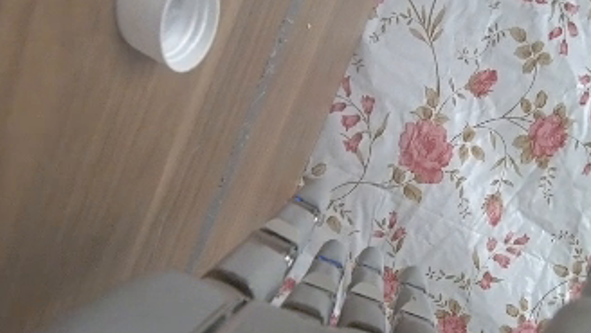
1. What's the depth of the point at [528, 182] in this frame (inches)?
20.9 inches
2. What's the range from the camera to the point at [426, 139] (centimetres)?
55.9 centimetres
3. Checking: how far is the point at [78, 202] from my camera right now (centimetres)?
19.9 centimetres
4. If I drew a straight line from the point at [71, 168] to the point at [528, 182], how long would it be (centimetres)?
54.7 centimetres
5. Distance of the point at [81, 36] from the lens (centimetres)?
17.0 centimetres
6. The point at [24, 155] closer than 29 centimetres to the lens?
Yes
